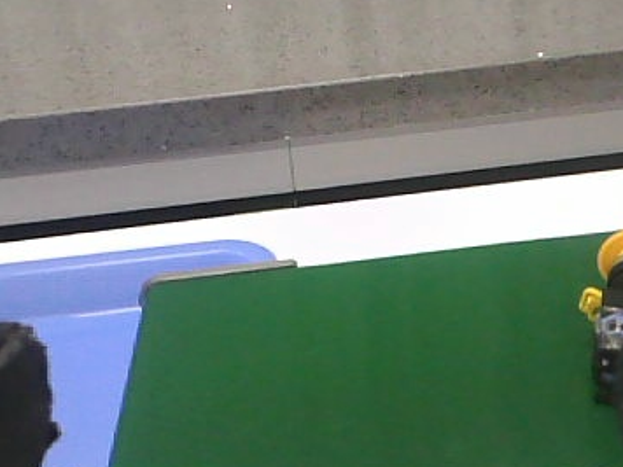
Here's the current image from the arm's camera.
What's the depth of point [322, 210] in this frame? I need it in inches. About 24.4in from the camera.
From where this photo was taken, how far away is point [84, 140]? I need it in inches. It's about 23.3in away.
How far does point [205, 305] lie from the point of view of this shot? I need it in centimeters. 42.7cm, roughly.
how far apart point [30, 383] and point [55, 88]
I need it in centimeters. roughly 55.3cm
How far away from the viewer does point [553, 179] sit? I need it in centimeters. I'd say 62.1cm.
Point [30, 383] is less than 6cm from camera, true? no
